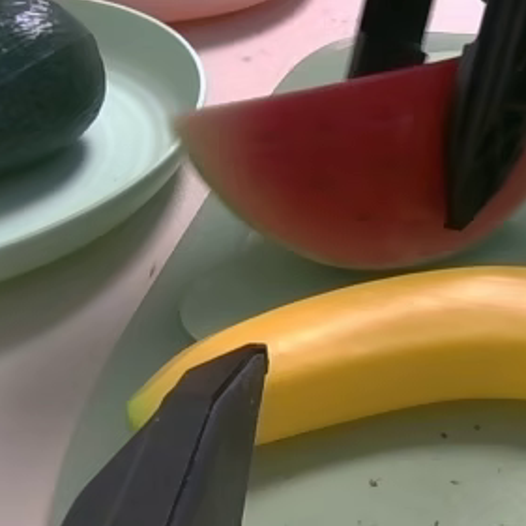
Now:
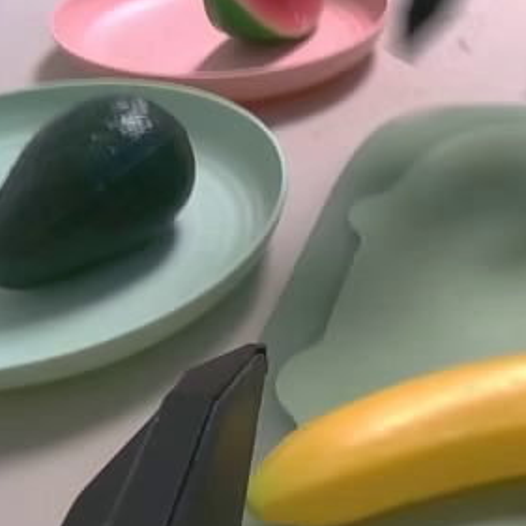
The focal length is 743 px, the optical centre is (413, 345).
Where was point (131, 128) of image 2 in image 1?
[26, 26]
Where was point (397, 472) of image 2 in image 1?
[303, 393]
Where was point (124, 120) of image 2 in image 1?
[18, 18]
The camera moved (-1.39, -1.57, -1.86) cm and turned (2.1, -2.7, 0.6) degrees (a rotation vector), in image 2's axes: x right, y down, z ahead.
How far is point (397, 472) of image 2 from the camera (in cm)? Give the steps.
In image 1: (303, 393)
Lens distortion: small
Corrected for the turn = (303, 393) rotated by (-2.1, 2.7, -0.6) degrees = (339, 421)
Shift in x = 339 − 397 = -58 px
Pixels from centre = 339 − 413 = -74 px
Depth = (focal length × move right − pixels from centre × move ahead) ÷ shift = (743 × (-1.39) − (-74) × (-1.86)) ÷ (-58) = (-1032.77 − 137.64) ÷ (-58) = -1170.41 ÷ (-58) = 20.2 cm
